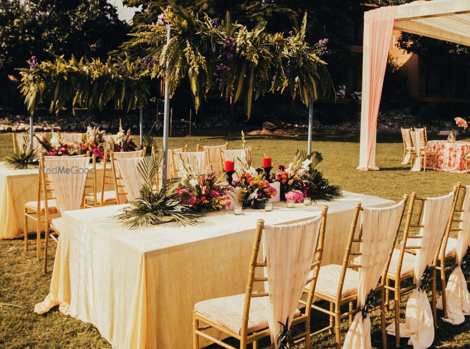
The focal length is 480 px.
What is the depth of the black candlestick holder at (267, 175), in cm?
443.4
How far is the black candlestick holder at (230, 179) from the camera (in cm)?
418.8
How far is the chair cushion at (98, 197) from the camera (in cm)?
598.4
